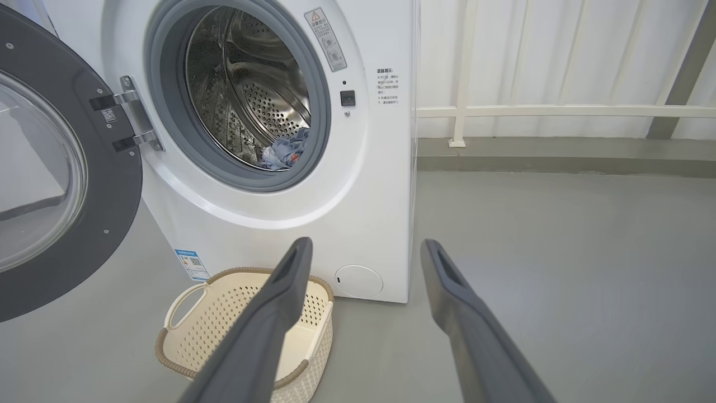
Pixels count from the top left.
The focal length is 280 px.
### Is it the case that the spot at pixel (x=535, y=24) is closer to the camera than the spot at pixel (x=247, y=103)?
no

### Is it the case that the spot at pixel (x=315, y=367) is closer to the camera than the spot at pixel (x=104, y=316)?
yes

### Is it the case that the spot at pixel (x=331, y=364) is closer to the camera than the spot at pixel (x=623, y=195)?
yes

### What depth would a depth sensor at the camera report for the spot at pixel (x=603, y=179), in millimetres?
1062 mm

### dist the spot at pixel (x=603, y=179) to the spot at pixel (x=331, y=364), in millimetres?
1218 mm

